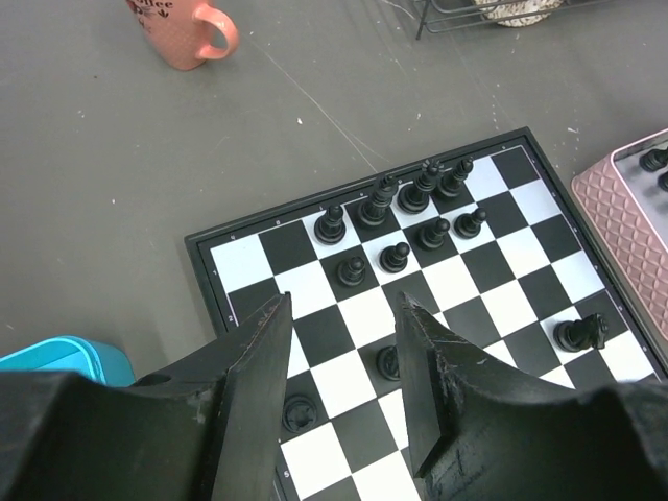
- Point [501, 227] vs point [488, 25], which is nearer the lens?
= point [501, 227]
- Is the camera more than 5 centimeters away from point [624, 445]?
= no
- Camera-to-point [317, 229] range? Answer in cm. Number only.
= 30.4
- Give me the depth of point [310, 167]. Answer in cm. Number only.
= 35.4
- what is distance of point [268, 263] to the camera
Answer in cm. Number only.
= 30.1
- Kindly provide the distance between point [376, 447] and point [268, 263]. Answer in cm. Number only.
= 14.7
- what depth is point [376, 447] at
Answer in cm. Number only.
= 27.2
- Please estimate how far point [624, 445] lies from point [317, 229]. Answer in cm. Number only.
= 27.7
